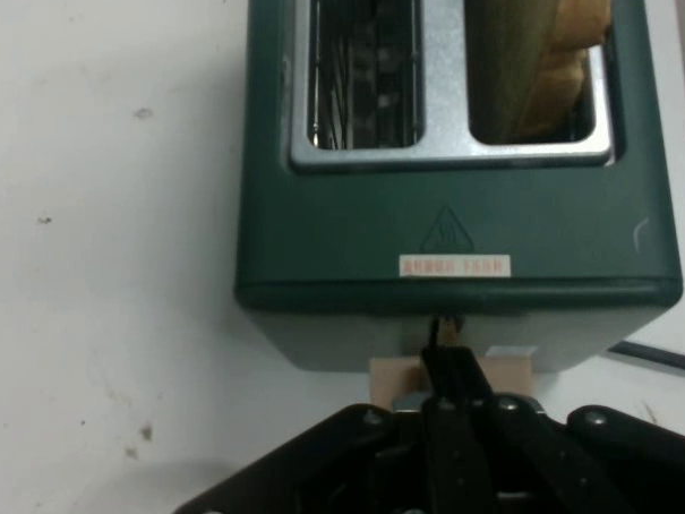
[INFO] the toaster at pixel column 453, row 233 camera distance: 7.9 in
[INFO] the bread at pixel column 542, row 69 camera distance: 8.1 in
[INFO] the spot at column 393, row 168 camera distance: 8.2 in
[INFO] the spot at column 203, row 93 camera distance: 15.3 in
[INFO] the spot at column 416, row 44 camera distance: 8.7 in
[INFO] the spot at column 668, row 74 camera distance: 14.5 in
